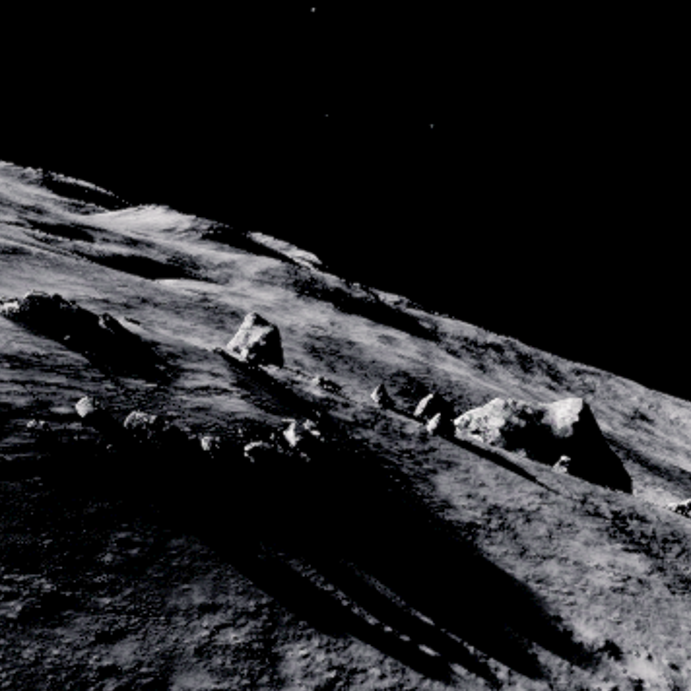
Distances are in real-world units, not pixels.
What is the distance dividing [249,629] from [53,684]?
14.7 ft

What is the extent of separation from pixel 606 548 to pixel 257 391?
17.4 metres

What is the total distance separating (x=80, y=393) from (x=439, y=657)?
12091mm

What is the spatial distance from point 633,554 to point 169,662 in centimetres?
2645

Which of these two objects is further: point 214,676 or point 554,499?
point 554,499

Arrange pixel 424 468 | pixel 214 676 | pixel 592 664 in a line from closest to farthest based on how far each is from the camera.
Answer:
pixel 214 676, pixel 592 664, pixel 424 468

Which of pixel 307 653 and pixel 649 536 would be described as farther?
pixel 649 536

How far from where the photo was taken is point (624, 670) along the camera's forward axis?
702 inches

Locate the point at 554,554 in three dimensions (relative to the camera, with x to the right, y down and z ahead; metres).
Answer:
(8.01, 8.38, 25.66)

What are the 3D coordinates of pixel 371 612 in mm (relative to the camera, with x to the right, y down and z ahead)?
(526, 6523, 14997)

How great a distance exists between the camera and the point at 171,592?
39.1 ft

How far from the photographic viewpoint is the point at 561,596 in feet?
70.5

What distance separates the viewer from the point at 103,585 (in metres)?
11.2

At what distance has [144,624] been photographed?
10.7m

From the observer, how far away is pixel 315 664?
12024 millimetres

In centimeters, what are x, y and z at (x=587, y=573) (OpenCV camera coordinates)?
(901, 886, 2499)

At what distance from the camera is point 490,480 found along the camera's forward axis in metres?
33.0

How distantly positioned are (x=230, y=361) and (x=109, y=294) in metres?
51.3

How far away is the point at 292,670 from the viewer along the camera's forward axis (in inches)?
453

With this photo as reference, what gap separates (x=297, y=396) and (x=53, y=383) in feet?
51.6

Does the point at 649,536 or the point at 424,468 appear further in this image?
the point at 649,536

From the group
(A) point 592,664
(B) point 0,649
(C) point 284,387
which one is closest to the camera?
(B) point 0,649

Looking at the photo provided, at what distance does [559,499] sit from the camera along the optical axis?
3533cm
